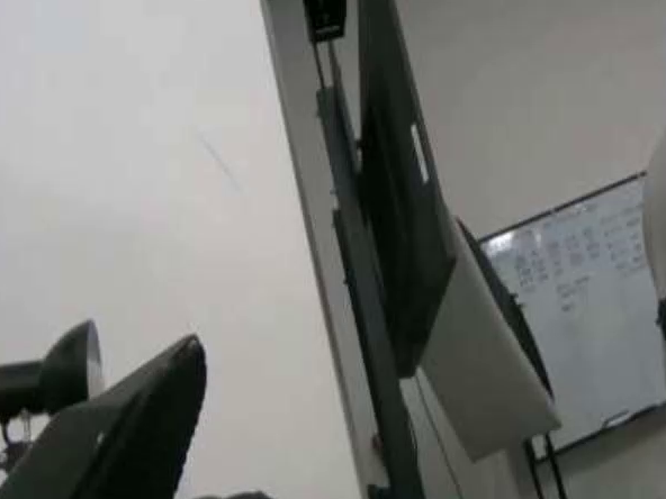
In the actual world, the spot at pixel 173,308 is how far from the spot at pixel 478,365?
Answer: roughly 1.29 m
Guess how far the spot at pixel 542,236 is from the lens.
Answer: roughly 2.89 m
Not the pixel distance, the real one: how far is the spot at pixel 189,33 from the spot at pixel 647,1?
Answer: roughly 3.11 m
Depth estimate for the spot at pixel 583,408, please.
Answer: roughly 2.75 m
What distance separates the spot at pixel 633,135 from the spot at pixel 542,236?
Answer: roughly 0.73 m
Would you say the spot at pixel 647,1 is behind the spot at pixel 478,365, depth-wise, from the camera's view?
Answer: yes
